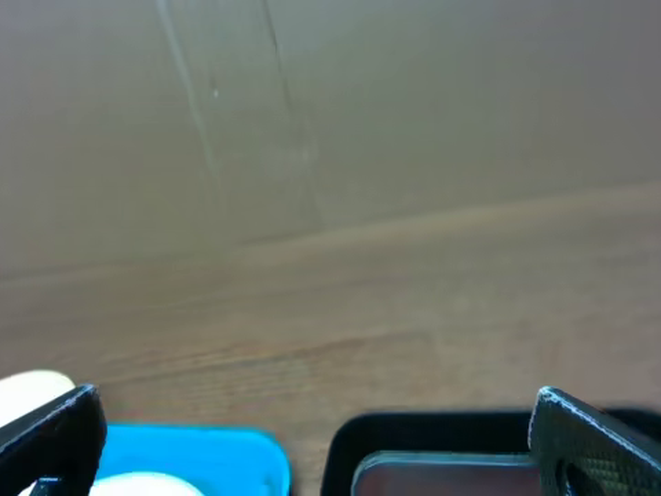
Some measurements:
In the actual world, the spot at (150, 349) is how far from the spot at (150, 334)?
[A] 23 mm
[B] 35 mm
B
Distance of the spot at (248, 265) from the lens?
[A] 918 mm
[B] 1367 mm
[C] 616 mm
C
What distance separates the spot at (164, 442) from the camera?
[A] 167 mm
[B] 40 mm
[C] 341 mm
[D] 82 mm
C
